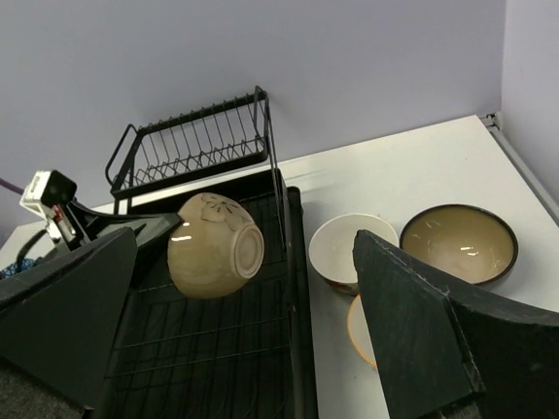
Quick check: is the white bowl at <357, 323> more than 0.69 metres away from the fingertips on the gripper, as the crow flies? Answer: No.
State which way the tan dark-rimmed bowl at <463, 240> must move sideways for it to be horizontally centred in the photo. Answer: left
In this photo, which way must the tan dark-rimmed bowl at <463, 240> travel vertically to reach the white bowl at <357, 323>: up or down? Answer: down
